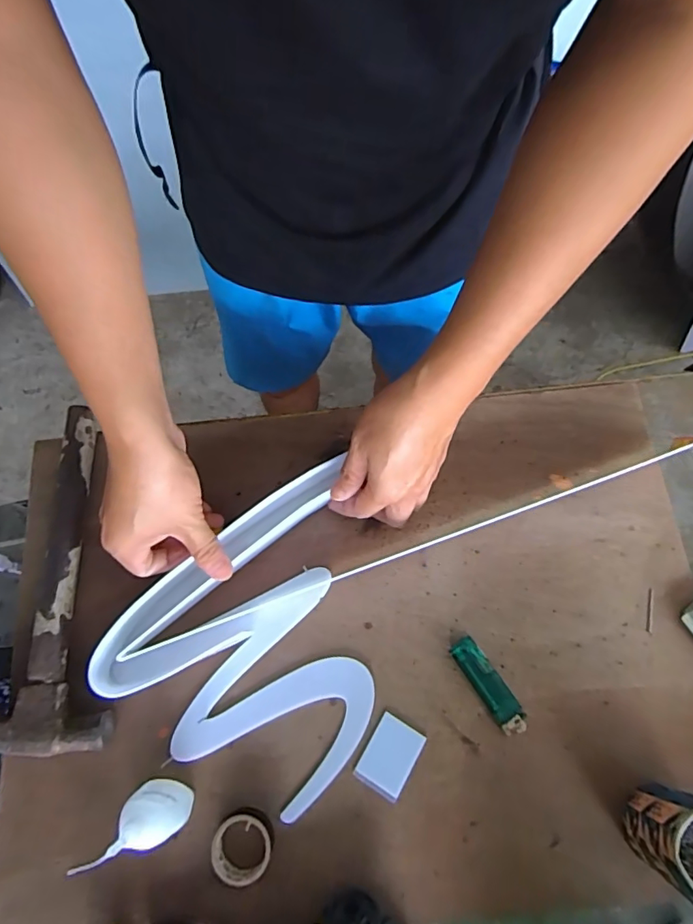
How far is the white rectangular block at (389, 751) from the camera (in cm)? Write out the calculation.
Edge pixels: (407, 724), (373, 789)
Physical size ≈ 5.9 cm
Size in the image = sqrt((407 - 373)^2 + (789 - 724)^2) = 73 px
Focal length ≈ 510 px
Distance from the camera = focal length * physical size / size in the image = 510 * 5.9 / 73 = 41.2 cm
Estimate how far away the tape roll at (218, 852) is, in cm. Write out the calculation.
Edge pixels: (240, 811), (240, 888)
Physical size ≈ 5.8 cm
Size in the image = 888 - 811 = 77 px
Distance from the camera = focal length * physical size / size in the image = 510 * 5.8 / 77 = 38.4 cm
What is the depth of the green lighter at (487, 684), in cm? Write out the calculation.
Edge pixels: (458, 638), (521, 732)
Physical size ≈ 9.4 cm
Size in the image = sqrt((521 - 458)^2 + (732 - 638)^2) = 113 px
Distance from the camera = focal length * physical size / size in the image = 510 * 9.4 / 113 = 42.4 cm
